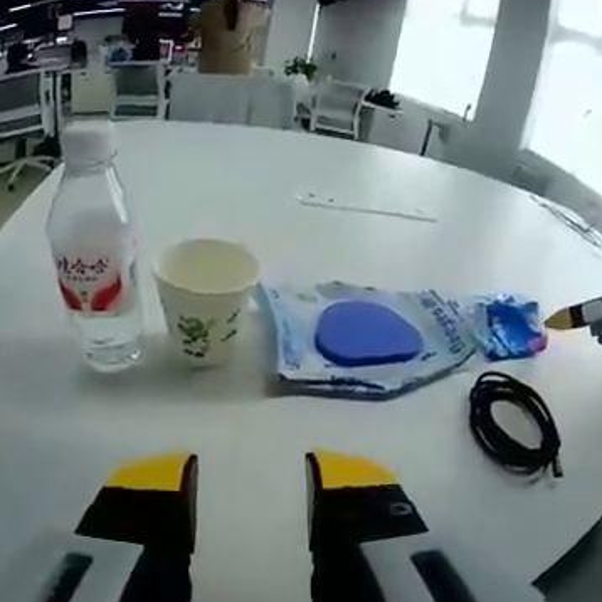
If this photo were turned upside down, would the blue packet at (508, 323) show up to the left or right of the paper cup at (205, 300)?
Left.
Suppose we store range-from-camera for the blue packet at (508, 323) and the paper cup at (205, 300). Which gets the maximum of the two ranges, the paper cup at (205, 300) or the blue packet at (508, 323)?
The blue packet.
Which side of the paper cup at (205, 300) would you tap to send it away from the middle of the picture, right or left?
Right.
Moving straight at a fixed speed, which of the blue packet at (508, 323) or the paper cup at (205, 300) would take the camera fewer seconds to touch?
The paper cup.
